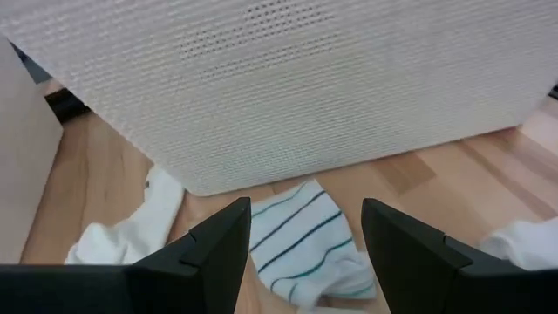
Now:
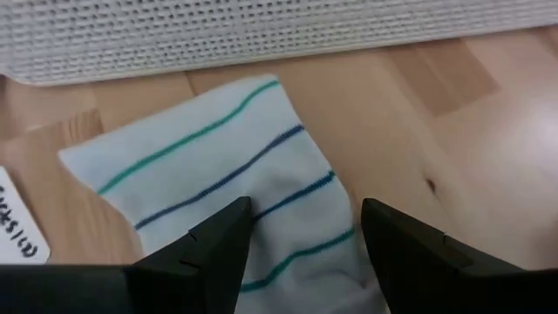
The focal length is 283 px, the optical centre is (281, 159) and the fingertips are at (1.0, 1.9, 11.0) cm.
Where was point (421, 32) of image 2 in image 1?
[389, 149]
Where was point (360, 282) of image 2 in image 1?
[358, 262]
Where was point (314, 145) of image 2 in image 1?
[330, 199]
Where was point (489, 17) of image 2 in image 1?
[427, 135]
